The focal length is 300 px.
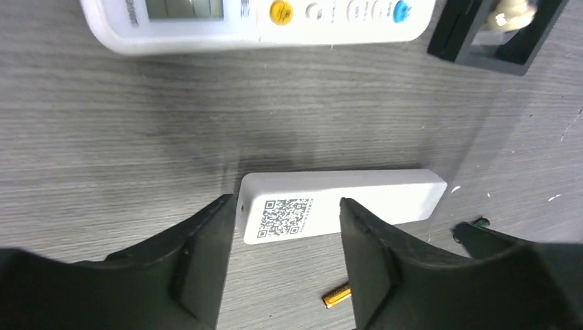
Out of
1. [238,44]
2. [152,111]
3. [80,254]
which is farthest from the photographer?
[80,254]

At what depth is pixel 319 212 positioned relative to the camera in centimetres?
16.8

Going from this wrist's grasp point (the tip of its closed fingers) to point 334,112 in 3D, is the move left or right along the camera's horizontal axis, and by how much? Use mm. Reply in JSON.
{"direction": "right", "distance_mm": 27}

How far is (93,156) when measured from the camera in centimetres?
12.3

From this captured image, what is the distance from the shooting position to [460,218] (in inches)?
11.84

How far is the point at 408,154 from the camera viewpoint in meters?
0.210

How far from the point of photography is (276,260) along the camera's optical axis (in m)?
0.211

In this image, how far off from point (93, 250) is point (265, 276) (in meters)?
0.112

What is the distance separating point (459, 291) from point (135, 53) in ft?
0.345

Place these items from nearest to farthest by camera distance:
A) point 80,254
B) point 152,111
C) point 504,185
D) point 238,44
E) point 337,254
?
point 238,44
point 152,111
point 80,254
point 337,254
point 504,185

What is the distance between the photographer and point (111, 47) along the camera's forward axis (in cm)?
8.9

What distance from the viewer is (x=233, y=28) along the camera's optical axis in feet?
0.323

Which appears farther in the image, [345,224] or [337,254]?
[337,254]

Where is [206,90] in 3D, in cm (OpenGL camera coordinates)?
(-3.7, 3.3, -12.8)

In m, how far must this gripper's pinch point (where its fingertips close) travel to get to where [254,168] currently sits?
0.026

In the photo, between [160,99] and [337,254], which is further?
[337,254]

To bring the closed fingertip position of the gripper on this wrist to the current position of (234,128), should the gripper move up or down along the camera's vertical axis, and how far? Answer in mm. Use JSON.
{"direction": "up", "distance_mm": 36}

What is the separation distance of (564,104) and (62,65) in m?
0.367

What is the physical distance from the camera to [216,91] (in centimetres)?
13.0

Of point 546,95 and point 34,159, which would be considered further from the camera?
point 546,95

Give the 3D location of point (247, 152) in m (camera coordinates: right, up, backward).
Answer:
(-0.023, 0.007, -0.154)

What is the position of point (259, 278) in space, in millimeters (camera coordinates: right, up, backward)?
(-23, -81, -214)

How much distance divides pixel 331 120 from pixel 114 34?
109mm

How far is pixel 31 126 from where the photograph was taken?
0.109 m

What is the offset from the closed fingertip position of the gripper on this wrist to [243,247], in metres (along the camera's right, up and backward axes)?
(-0.028, -0.034, -0.040)

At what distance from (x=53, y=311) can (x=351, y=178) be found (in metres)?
0.155

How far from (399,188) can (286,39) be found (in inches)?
4.86
